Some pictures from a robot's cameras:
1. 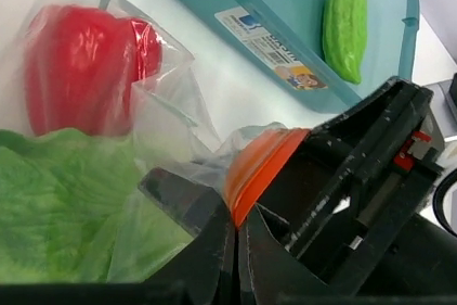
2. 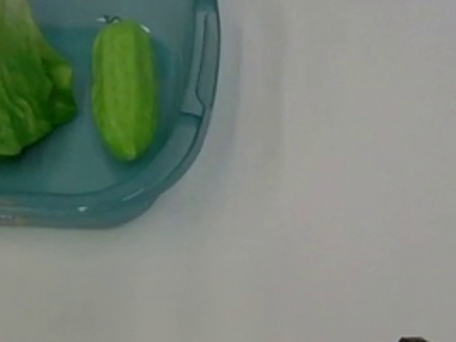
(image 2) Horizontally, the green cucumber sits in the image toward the left.
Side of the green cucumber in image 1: right.
